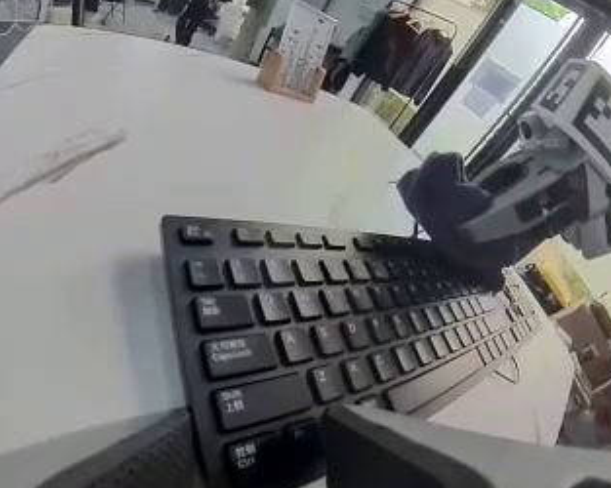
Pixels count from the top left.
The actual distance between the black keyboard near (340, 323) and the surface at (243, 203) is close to 11 centimeters.
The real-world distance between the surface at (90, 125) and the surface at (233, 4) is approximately 485 centimeters.
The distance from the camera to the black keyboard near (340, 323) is 15 centimeters.
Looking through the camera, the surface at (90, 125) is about 18 centimeters away.
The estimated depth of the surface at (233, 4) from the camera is 356 centimeters.
